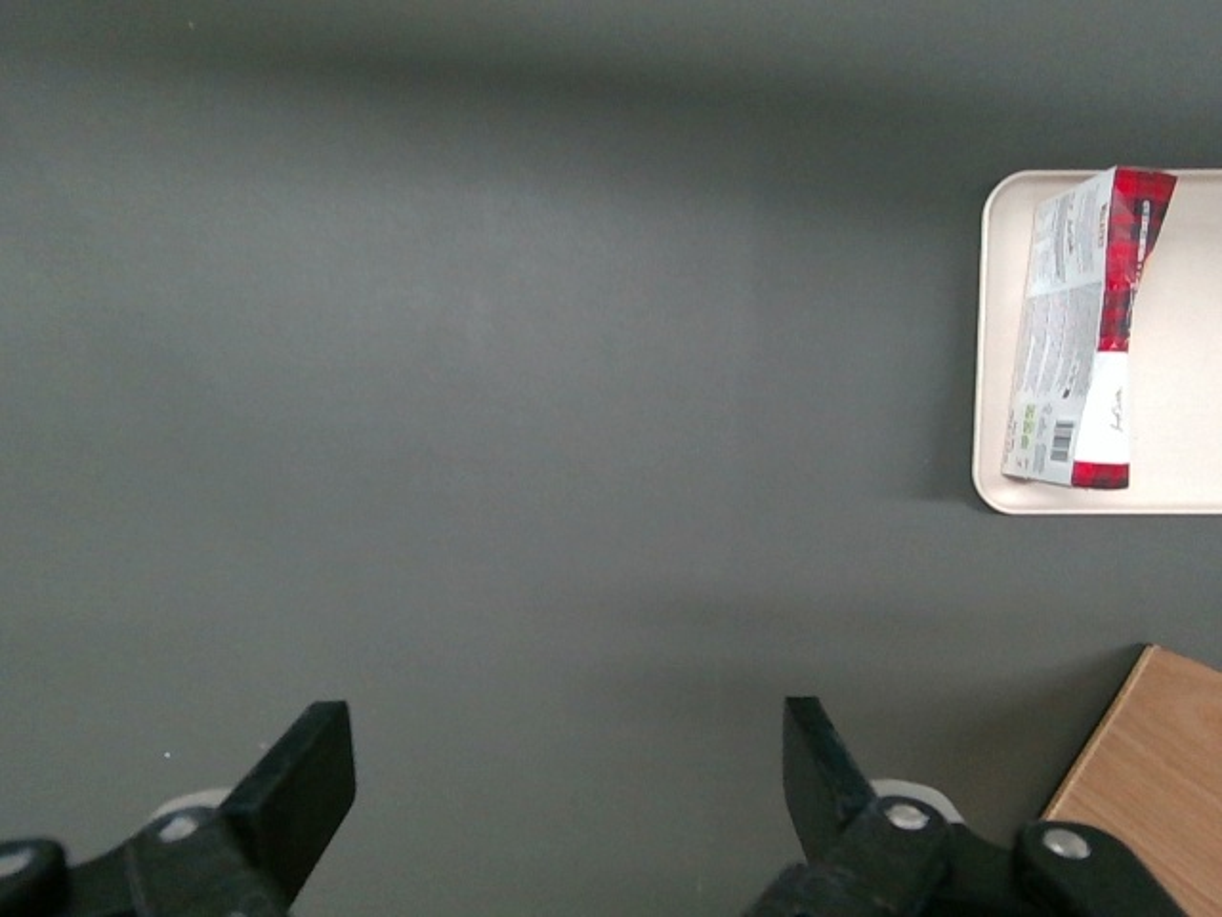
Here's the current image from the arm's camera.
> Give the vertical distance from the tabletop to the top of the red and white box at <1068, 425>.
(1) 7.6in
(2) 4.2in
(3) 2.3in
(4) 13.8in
2
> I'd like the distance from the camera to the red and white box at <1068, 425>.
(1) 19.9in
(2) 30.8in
1
